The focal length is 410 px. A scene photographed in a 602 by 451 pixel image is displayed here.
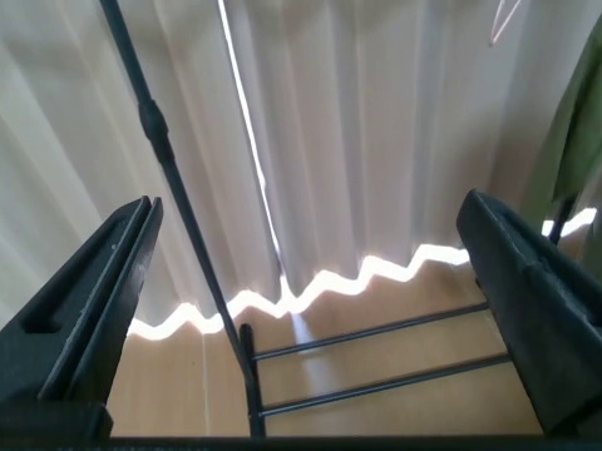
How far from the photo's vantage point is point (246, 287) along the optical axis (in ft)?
4.027

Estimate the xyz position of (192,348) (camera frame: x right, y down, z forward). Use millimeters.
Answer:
(-344, 390, 1276)

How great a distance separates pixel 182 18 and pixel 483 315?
113.3 centimetres

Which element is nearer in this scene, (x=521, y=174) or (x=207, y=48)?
(x=207, y=48)

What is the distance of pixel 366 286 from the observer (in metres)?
1.362

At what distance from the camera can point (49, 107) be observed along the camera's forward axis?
767 millimetres

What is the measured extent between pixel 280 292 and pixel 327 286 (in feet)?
0.515

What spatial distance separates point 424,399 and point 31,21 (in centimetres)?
120.9

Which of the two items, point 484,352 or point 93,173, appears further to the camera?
point 484,352

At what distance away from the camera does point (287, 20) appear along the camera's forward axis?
0.747 metres

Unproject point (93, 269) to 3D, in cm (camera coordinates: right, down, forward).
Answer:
(-7.8, 1.7, 15.0)

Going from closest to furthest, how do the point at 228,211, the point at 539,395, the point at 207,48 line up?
the point at 539,395, the point at 207,48, the point at 228,211

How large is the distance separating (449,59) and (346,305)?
77.4cm

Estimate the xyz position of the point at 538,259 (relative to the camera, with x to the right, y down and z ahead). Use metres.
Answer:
(0.088, 0.013, 0.156)

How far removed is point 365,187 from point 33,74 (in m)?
0.749

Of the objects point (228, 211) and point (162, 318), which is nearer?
point (228, 211)

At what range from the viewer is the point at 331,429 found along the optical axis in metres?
1.061

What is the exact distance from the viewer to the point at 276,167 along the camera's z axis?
3.150 ft

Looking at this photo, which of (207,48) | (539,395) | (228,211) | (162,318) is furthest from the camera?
(162,318)

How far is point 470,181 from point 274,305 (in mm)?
673

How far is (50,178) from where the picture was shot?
0.869 m

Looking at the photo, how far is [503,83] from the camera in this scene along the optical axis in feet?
2.995

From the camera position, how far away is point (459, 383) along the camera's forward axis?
1.126m
